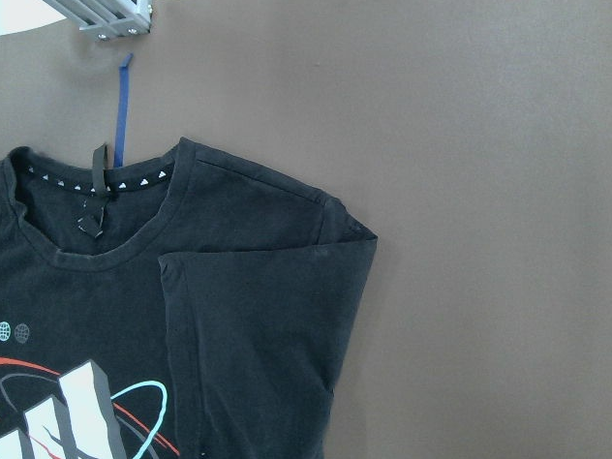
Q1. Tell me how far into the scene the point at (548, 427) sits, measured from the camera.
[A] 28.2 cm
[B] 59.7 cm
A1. A

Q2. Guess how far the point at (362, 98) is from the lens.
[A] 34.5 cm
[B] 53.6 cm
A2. A

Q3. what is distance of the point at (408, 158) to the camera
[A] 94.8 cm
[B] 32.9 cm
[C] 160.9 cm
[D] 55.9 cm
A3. B

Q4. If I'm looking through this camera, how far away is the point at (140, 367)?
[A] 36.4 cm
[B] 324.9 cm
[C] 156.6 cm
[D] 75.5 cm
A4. A

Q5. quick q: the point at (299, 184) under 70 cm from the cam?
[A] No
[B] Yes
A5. B

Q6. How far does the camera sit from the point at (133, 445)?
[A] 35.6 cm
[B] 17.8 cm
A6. A

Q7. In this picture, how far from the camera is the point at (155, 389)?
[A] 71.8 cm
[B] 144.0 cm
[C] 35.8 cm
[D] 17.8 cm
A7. C

